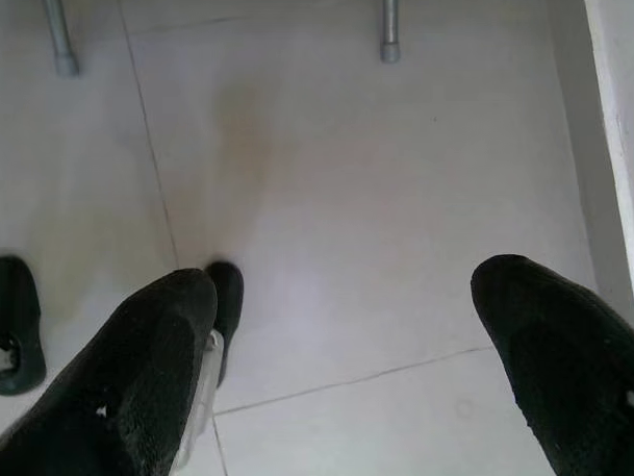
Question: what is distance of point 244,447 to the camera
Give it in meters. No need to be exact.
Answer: 0.67m.

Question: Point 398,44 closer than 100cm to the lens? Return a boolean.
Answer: True

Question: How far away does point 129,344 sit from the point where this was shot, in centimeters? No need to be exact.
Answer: 7cm.

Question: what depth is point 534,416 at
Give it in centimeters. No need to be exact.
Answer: 8cm.

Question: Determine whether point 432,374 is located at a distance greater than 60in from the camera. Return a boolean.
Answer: False

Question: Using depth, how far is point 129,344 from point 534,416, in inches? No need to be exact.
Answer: 3in.

